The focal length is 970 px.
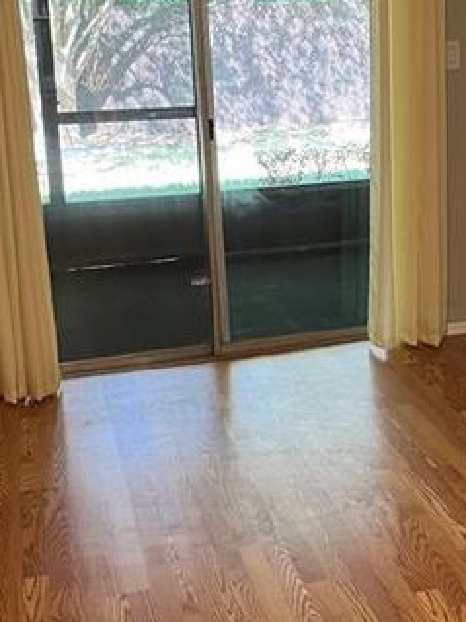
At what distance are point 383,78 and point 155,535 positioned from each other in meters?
2.06

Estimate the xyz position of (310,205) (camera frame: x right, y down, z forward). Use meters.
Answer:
(0.35, -0.48, 4.35)

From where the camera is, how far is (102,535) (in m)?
2.97

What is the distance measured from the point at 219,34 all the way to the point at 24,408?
1.70 m

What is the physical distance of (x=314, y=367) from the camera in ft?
13.6

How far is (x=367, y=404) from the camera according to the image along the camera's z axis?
3743mm

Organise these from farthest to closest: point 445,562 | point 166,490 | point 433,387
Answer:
point 433,387, point 166,490, point 445,562

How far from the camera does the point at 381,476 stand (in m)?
3.19

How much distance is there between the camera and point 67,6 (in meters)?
3.87

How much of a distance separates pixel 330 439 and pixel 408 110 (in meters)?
1.43

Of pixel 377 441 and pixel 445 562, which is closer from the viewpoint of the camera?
pixel 445 562

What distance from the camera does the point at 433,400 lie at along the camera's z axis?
147 inches

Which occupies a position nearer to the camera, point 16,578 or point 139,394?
point 16,578

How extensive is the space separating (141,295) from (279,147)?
887 mm

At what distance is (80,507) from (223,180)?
161cm

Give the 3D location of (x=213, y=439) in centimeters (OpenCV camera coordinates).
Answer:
(-6, 45, 353)

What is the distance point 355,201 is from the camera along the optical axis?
4.38m

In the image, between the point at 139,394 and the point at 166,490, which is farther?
the point at 139,394

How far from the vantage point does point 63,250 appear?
13.7 ft

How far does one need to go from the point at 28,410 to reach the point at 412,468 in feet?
5.11

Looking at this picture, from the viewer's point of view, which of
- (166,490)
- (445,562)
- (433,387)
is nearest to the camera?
(445,562)

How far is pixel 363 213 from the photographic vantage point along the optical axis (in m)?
4.39

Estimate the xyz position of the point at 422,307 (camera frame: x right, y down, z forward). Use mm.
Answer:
(837, -18, 4241)
